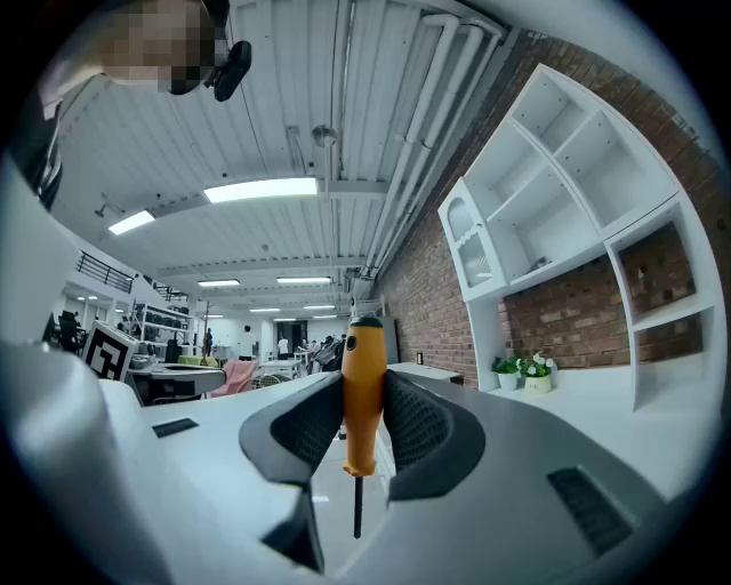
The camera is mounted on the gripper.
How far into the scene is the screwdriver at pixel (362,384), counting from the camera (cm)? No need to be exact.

about 10 centimeters

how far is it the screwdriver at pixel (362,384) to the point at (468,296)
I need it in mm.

about 940 millimeters

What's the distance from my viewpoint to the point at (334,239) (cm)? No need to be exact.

about 304 centimeters

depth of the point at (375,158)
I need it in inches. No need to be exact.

about 63 inches

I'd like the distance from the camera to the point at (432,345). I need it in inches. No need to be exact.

about 71 inches

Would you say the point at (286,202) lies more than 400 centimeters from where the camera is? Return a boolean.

false

